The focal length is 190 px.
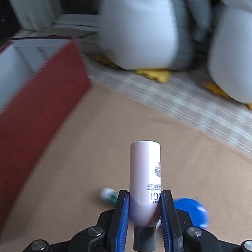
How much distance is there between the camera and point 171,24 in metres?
0.23

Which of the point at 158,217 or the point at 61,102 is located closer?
the point at 158,217

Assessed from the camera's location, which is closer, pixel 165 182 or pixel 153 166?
pixel 153 166

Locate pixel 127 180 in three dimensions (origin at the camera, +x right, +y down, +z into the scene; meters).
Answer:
(0.001, 0.066, 0.223)

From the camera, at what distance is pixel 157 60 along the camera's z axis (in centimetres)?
28.3

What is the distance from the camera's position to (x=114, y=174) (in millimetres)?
230

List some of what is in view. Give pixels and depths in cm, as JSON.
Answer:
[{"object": "brown table", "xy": [234, 209], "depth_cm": 18.0}, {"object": "red box", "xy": [22, 130], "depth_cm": 21.2}, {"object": "pale tube", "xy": [145, 173], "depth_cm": 10.8}]

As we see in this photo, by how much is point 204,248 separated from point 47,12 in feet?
2.21

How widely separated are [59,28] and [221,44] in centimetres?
48.6

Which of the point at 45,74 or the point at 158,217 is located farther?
the point at 45,74

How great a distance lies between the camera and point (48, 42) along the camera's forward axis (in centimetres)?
26.4

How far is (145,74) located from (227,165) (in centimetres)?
19.8

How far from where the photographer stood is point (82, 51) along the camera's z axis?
398 millimetres

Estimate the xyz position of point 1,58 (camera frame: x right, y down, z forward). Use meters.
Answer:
(-0.251, -0.142, 0.298)

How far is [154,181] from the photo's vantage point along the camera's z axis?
0.11 meters

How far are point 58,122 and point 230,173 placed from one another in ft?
0.82

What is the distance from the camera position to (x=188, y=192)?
0.665ft

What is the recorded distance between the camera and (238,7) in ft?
0.54
